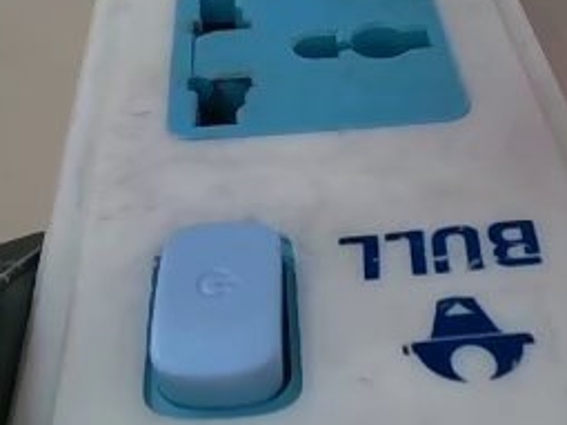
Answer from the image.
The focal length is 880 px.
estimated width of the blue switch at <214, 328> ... 10 millimeters.
